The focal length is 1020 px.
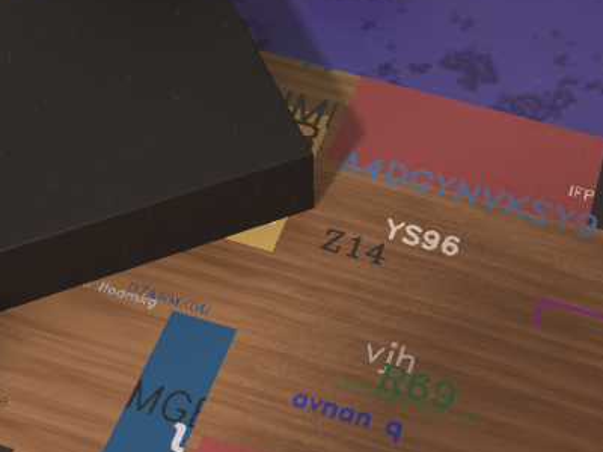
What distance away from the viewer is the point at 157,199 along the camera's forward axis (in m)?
0.48

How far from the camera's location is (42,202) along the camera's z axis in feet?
1.57

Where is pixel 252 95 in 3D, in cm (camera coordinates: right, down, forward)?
(-2.4, -6.5, 51.6)

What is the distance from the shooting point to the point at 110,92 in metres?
0.52

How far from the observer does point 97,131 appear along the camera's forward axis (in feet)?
1.65

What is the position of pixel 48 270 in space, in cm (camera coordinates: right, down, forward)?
(-11.8, 2.1, 48.7)

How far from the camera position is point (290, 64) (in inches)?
23.33

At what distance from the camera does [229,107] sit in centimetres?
51.2

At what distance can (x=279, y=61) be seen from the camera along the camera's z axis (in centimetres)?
59.4

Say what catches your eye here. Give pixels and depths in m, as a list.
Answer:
- box (100, 124): 0.506 m

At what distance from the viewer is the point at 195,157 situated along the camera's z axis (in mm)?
493
